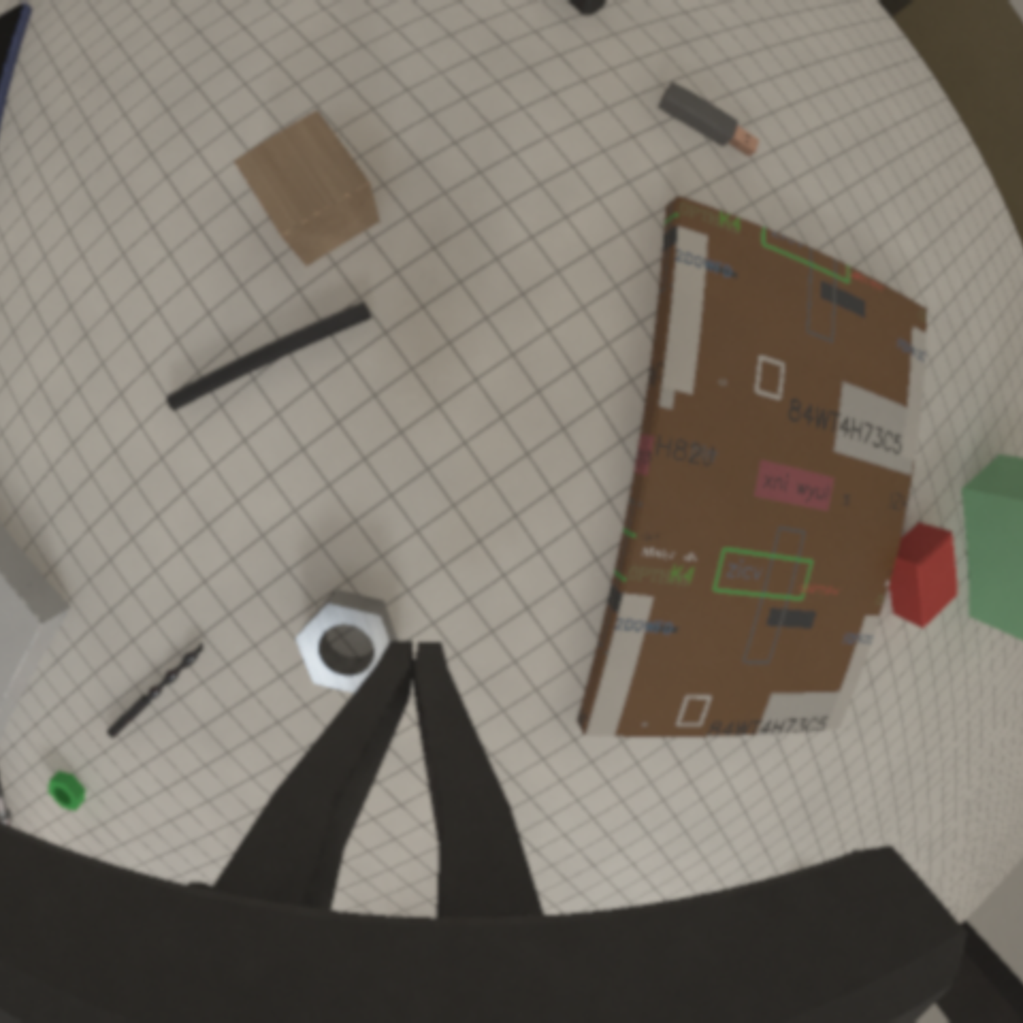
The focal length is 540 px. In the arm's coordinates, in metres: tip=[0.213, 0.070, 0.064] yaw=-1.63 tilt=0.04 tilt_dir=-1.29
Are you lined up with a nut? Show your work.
Nut: at (327, 655)
Where the gripper would land: (418, 610)
Gap right in the picture ≈ -0.034 m
Gap up in the picture ≈ -0.016 m
Picture right, in the arm's axes = (cos(yaw), sin(yaw)) = (cos(-1.63), sin(-1.63)) = (-0.059, -0.998)
Picture up, in the arm's axes = (-sin(yaw), cos(yaw)) = (0.998, -0.059)
Move = gap right * picture right + gap up * picture up = -0.034 * (-0.059, -0.998) + (-0.016) * (0.998, -0.059) = (-0.014, 0.035) m
Goal = tip + move = (0.213, 0.070) + (-0.014, 0.035) = (0.199, 0.105) m
Distance to move = sqrt((-0.014)^2 + 0.035^2) = 0.038 m
Lined up (within 0.02 m)? 0.038 >= 0.02, so no
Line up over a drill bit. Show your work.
Drill bit: at (152, 693)
Where the gripper would land: (418, 610)
Gap right in the picture ≈ -0.116 m
Gap up in the picture ≈ -0.043 m
Picture right, in the arm's axes = (cos(yaw), sin(yaw)) = (cos(-1.63), sin(-1.63)) = (-0.059, -0.998)
Picture up, in the arm's axes = (-sin(yaw), cos(yaw)) = (0.998, -0.059)
Move = gap right * picture right + gap up * picture up = -0.116 * (-0.059, -0.998) + (-0.043) * (0.998, -0.059) = (-0.036, 0.118) m
Goal = tip + move = (0.213, 0.070) + (-0.036, 0.118) = (0.177, 0.188) m
Distance to move = sqrt((-0.036)^2 + 0.118^2) = 0.123 m
Lined up before moving (within 0.02 m)? 0.123 >= 0.02, so no
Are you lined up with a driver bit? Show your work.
Driver bit: at (269, 354)
Where the gripper would land: (418, 610)
Gap right in the picture ≈ -0.053 m
Gap up in the picture ≈ 0.093 m
Picture right, in the arm's axes = (cos(yaw), sin(yaw)) = (cos(-1.63), sin(-1.63)) = (-0.059, -0.998)
Picture up, in the arm's axes = (-sin(yaw), cos(yaw)) = (0.998, -0.059)
Move = gap right * picture right + gap up * picture up = -0.053 * (-0.059, -0.998) + 0.093 * (0.998, -0.059) = (0.096, 0.047) m
Goal = tip + move = (0.213, 0.070) + (0.096, 0.047) = (0.309, 0.117) m
Distance to move = sqrt(0.096^2 + 0.047^2) = 0.107 m
Lined up (within 0.02 m)? 0.107 >= 0.02, so no
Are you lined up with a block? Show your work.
Block: at (310, 188)
Where the gripper would land: (418, 610)
Gap right in the picture ≈ -0.033 m
Gap up in the picture ≈ 0.142 m
Picture right, in the arm's axes = (cos(yaw), sin(yaw)) = (cos(-1.63), sin(-1.63)) = (-0.059, -0.998)
Picture up, in the arm's axes = (-sin(yaw), cos(yaw)) = (0.998, -0.059)
Move = gap right * picture right + gap up * picture up = -0.033 * (-0.059, -0.998) + 0.142 * (0.998, -0.059) = (0.144, 0.025) m
Goal = tip + move = (0.213, 0.070) + (0.144, 0.025) = (0.357, 0.095) m
Distance to move = sqrt(0.144^2 + 0.025^2) = 0.146 m
Lined up (within 0.02 m)? 0.146 >= 0.02, so no
